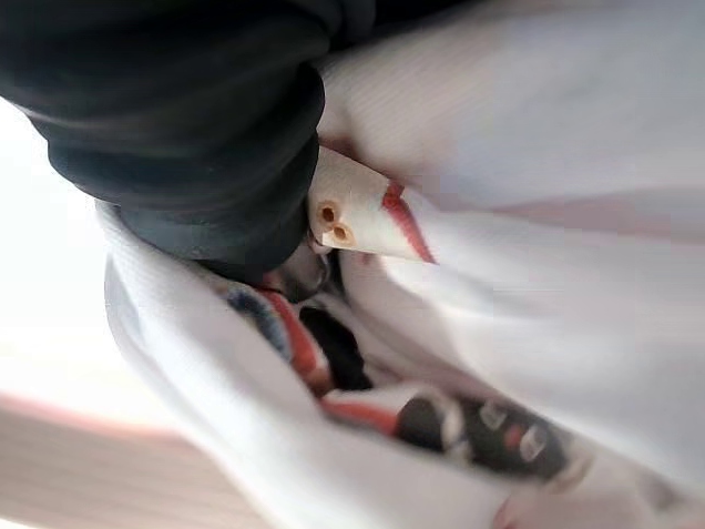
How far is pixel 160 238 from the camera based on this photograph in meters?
0.068

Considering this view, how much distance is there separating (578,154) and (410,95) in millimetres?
37

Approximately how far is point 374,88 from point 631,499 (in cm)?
13.3

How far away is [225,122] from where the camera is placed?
0.056m

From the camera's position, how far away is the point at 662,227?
7.6 cm

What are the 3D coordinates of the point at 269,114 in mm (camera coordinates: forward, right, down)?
(62, -14, -26)

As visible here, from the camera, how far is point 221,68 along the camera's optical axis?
0.050 metres

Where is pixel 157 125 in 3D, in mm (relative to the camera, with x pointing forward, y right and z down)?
(52, -29, -20)

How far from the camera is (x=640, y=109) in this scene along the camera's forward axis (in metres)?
0.072

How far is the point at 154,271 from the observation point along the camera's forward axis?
0.232ft

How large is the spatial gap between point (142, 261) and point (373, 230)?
48 mm

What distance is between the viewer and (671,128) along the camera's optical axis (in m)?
0.071

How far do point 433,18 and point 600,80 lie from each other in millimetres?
34

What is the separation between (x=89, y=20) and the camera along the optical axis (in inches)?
1.66

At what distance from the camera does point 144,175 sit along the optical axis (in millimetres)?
60

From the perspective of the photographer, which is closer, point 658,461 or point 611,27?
point 611,27

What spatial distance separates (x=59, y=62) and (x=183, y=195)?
0.024 meters

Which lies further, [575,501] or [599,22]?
[575,501]

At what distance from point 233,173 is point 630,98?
0.251 feet

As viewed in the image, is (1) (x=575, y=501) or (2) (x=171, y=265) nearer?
(2) (x=171, y=265)

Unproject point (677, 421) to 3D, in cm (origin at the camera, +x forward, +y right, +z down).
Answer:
(8.7, 8.0, 3.9)
